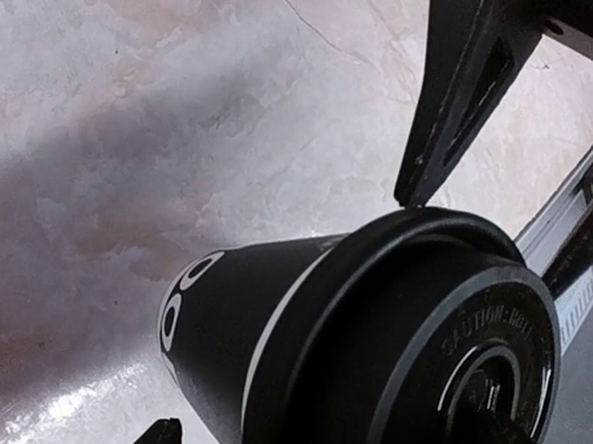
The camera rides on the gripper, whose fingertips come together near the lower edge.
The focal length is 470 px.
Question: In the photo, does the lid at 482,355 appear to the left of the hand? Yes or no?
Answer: no

